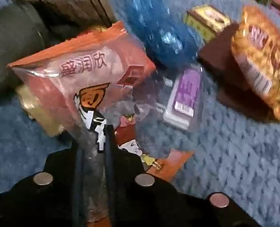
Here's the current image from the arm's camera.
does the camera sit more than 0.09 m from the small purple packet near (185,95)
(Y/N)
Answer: Y
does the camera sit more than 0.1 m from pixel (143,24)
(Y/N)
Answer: Y
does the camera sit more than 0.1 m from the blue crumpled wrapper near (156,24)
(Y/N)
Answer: Y
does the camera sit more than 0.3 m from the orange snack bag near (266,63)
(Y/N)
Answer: N
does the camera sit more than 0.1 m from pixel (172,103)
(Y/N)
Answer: Y
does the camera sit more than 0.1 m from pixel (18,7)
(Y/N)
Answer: Y
